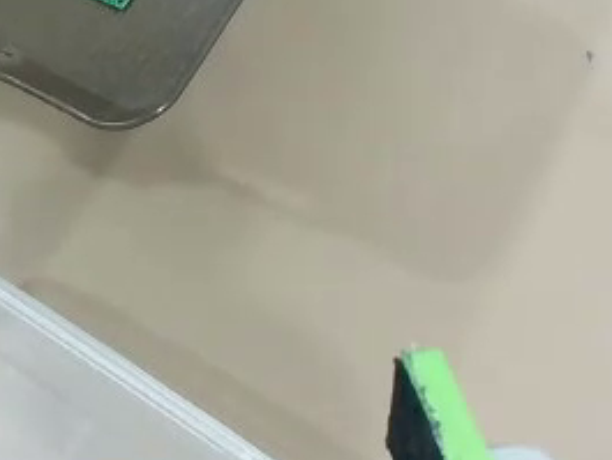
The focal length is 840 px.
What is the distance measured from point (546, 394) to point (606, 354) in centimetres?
4.7

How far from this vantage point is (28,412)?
1.740 feet

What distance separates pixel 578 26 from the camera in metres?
0.581

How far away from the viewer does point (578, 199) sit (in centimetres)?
54.7

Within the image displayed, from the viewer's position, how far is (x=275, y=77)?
0.585 metres

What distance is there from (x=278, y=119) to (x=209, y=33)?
0.551ft

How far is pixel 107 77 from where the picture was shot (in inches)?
16.51

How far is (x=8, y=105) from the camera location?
59.4cm

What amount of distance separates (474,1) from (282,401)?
0.314 meters

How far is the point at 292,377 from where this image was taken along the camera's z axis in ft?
1.733

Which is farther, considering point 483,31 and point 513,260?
point 483,31

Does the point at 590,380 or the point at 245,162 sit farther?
the point at 245,162

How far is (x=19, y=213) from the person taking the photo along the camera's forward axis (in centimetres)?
56.9

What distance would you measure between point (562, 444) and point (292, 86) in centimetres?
30.4

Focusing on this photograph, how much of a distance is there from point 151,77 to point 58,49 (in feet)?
0.189

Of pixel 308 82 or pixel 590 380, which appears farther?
pixel 308 82

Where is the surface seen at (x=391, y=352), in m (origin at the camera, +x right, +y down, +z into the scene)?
(0.055, 0.078, 0.529)

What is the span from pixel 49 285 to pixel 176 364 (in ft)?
0.346

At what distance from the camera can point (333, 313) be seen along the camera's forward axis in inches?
21.17

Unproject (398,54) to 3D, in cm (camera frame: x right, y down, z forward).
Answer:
(6.8, -12.3, 58.4)

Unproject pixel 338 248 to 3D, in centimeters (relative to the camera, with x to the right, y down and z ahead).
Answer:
(2.2, 1.2, 54.9)
